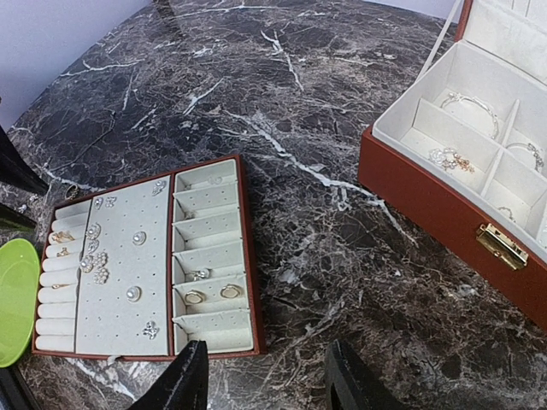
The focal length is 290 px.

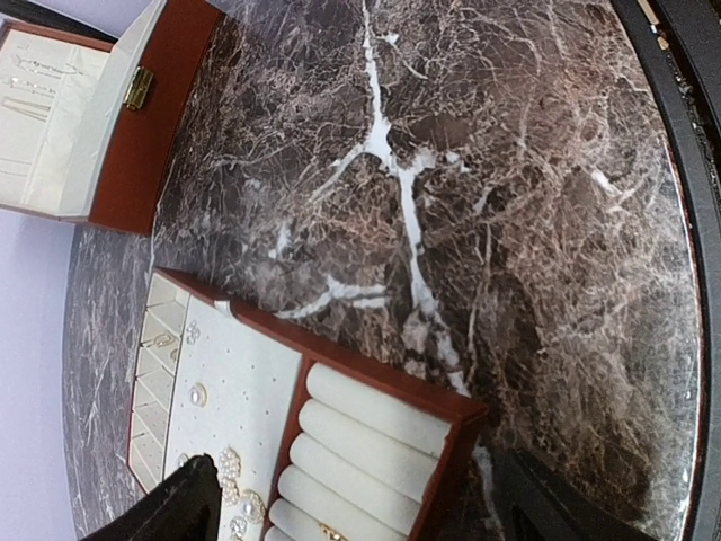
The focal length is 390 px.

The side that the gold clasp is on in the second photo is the left.
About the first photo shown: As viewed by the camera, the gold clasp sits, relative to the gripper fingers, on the right.
